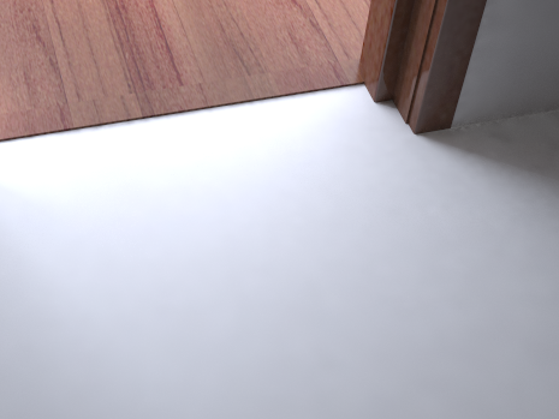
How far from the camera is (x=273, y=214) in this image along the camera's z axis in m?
1.48

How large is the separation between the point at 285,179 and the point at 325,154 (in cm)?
8

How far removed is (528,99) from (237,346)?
2.00 feet

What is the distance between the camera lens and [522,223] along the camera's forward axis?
151 cm

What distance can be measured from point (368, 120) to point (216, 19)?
0.32 meters

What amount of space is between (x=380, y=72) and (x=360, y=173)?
0.54ft

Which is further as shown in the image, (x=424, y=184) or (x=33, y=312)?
(x=424, y=184)

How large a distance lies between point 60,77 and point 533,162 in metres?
0.71

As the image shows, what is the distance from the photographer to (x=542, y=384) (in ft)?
4.42

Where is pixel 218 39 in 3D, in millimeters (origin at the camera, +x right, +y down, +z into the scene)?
(-97, -274, 1704)

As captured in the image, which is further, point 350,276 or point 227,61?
point 227,61

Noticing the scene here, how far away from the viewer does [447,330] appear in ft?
4.54

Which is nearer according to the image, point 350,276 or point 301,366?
point 301,366

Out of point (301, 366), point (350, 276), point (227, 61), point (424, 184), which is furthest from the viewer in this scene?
point (227, 61)

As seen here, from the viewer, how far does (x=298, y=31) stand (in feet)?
5.68

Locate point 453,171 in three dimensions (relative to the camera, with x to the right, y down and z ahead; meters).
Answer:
(0.25, -0.06, 1.56)

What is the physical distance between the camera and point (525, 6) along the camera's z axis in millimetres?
1474

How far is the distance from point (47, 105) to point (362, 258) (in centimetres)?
52

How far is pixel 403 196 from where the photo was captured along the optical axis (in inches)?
60.0

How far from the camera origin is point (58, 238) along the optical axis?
1.42m

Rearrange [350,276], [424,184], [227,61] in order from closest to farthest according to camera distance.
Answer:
[350,276], [424,184], [227,61]

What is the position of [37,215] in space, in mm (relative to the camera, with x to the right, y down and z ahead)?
(-330, 10, 1440)

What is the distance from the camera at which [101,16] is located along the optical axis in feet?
5.64
